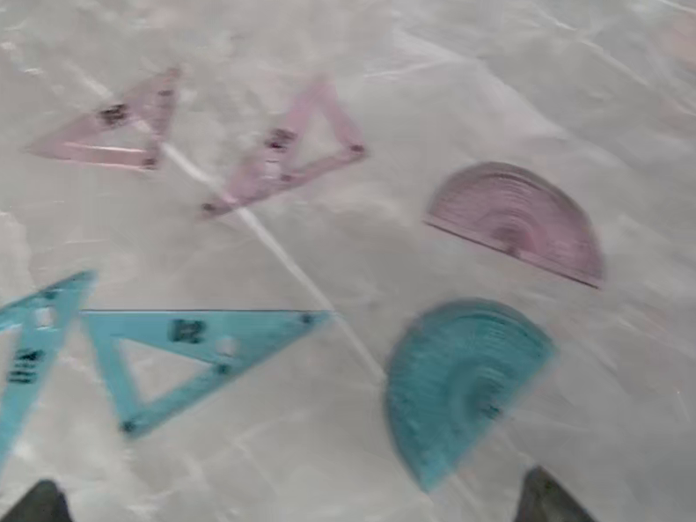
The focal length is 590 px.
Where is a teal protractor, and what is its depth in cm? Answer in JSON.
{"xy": [471, 353], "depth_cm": 30.2}
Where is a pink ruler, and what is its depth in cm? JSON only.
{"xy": [142, 107], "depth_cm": 37.5}
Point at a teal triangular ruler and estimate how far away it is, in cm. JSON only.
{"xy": [42, 312], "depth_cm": 30.3}
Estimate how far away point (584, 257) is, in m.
0.333
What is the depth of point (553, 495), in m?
0.084
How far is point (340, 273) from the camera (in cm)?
32.2
